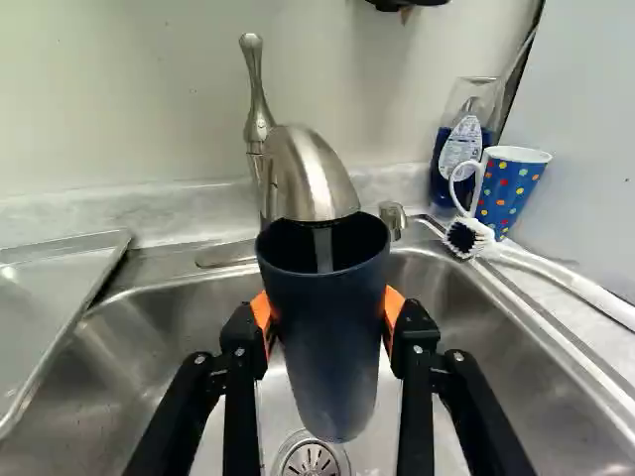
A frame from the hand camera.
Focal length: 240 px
### depth from camera for the dotted mug at column 509, row 193
about 35.4cm

### Tell me how far into the scene the spot at column 158, row 333 sits, measured from the camera.
about 35.6cm

### How far from the spot at column 119, row 458 is the brush at column 469, row 238?
about 56.6cm

